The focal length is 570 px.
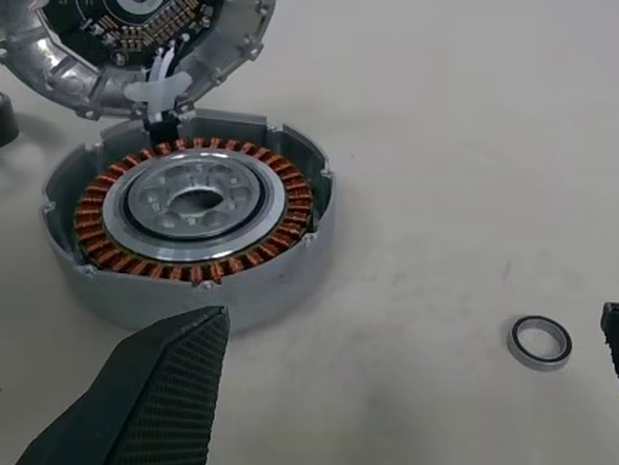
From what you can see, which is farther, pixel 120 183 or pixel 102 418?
pixel 120 183

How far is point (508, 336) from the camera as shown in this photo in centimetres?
16.6

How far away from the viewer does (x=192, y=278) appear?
0.16 m

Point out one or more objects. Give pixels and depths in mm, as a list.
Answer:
- lid (120, 6): 183 mm

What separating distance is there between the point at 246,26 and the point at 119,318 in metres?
0.11

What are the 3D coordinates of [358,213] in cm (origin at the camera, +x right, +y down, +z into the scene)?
(1.9, -0.7, 21.4)

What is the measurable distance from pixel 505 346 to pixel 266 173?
9.6 centimetres

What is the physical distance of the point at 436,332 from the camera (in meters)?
0.17

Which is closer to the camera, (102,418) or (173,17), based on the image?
(102,418)

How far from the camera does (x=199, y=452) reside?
0.287 feet

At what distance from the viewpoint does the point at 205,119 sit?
21.5 centimetres

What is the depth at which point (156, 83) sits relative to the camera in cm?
20.2

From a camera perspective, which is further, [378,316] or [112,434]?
[378,316]

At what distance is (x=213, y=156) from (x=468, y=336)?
106 mm

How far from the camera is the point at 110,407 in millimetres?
67

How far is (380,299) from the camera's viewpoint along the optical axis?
18.1 cm

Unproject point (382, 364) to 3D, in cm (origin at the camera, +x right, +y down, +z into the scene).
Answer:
(2.1, 3.8, 16.1)

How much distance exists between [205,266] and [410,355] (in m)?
0.07
